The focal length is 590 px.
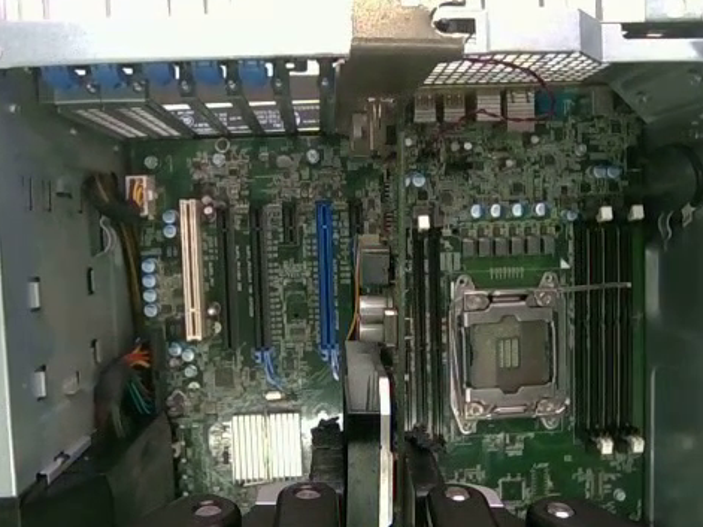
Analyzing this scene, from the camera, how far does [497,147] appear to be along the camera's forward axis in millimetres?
372

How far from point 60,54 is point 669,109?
11.20 inches

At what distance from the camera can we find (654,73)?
0.278 meters

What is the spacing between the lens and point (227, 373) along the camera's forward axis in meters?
0.370

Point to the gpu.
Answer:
(384, 439)

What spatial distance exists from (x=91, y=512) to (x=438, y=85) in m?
0.276

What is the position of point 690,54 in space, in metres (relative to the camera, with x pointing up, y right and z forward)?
(0.085, 0.139, 0.240)

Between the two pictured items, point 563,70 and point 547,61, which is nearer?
point 547,61

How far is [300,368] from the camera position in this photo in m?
0.372

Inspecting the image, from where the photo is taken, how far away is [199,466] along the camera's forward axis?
14.63 inches

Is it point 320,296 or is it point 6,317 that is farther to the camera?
point 320,296

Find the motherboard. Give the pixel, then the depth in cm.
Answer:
(524, 214), 37.4 cm

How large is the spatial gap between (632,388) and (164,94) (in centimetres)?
33.2

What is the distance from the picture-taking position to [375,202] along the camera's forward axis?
1.216ft

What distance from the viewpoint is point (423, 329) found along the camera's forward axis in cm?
37.4

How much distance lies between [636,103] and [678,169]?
53mm

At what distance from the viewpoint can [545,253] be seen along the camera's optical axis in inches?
14.72

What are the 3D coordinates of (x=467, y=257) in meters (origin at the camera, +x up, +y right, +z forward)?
(0.004, 0.074, 0.374)
